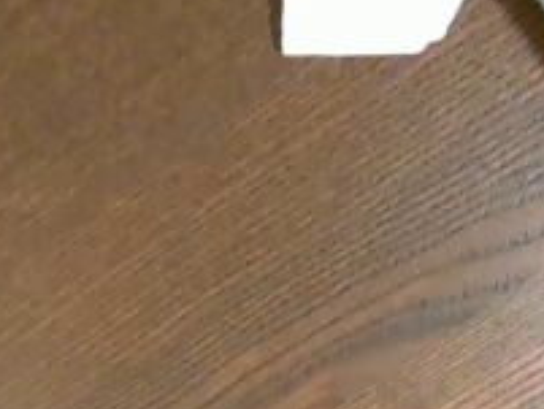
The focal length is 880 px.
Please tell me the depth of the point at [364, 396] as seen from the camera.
26.6 centimetres
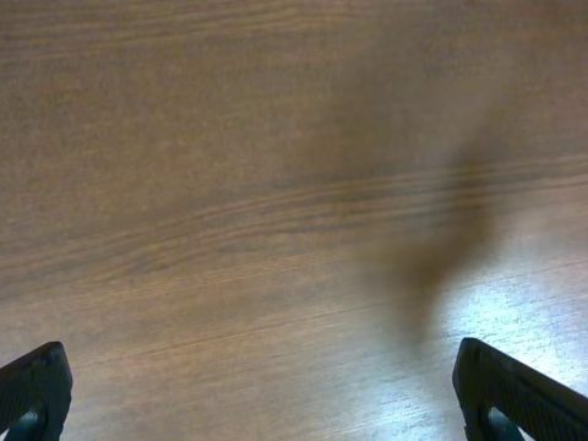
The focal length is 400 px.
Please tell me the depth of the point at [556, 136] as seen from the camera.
37.7 centimetres
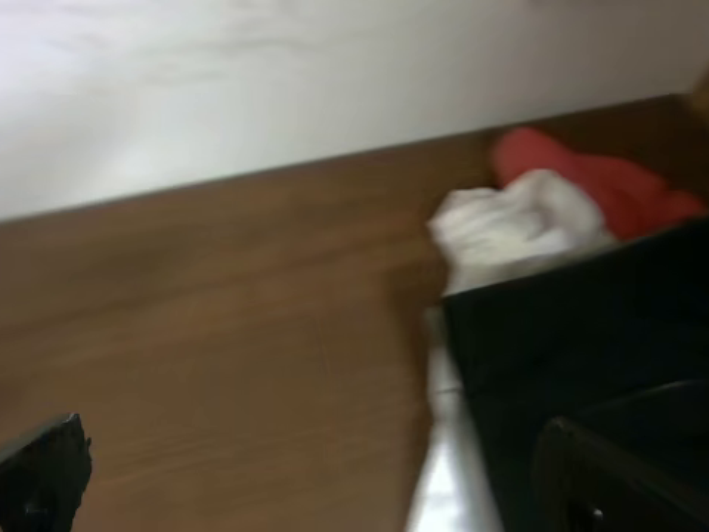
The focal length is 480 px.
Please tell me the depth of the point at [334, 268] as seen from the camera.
40.8 centimetres
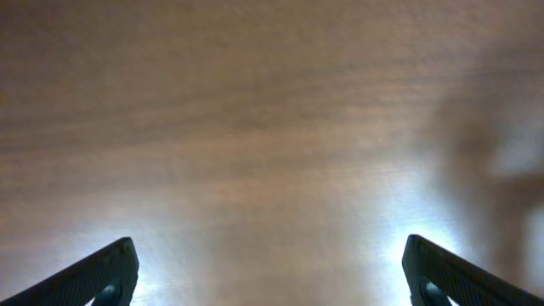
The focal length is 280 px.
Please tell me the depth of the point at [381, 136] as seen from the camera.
28.9 centimetres
